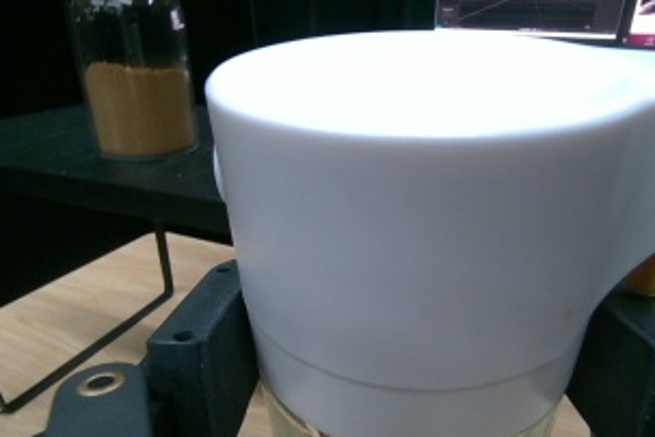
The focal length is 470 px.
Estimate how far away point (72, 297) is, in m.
0.464
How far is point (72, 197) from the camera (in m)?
0.215
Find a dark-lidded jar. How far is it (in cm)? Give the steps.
Position in the image: (128, 31)
Edge pixels: (80, 79), (188, 67)
Size in pixels = sqrt((188 - 80)^2 + (79 - 67)^2) = 109 px
Real size ≈ 5.1 cm
Depth = focal length * real size / size in pixels = 470 * 5.1 / 109 = 22.0 cm
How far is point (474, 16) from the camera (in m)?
2.007
